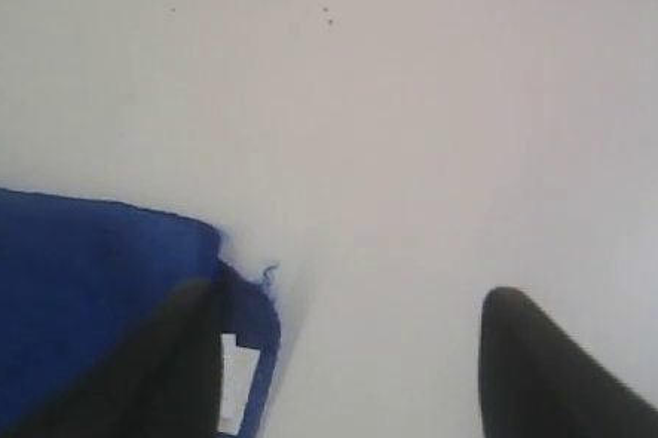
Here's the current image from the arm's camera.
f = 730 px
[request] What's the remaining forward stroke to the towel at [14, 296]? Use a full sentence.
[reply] Along the gripper's pointing direction, the towel at [14, 296] lies ahead of the fingertips by 10.0 centimeters.
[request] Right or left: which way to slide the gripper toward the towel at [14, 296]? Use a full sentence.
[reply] In this image, the towel at [14, 296] sits on the gripper's left.
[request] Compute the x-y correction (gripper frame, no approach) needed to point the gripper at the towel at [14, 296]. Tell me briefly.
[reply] Move 10.4 centimeters to the left and 5.3 centimeters down.
